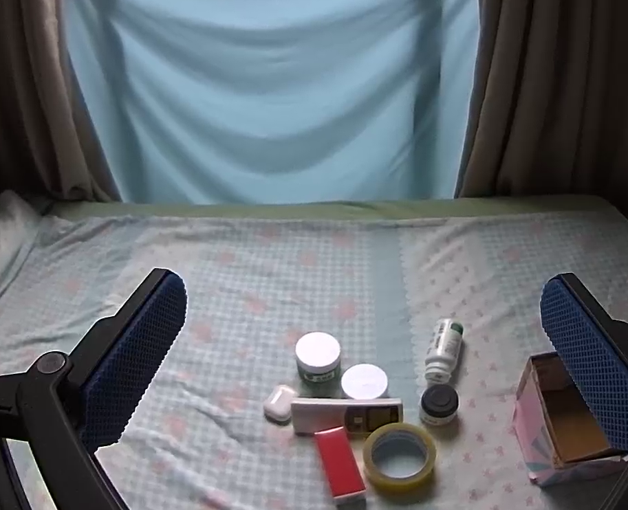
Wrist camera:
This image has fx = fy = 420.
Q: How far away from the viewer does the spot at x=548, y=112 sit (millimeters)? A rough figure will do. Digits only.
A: 887
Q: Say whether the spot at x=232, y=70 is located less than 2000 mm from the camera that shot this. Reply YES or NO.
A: YES
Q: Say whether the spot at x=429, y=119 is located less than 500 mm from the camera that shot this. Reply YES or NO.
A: NO
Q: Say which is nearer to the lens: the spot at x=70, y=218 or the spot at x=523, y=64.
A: spot at x=523, y=64
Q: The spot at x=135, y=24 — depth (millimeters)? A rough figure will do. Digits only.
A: 1000
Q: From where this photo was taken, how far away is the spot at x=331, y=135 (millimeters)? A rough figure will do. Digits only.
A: 1165
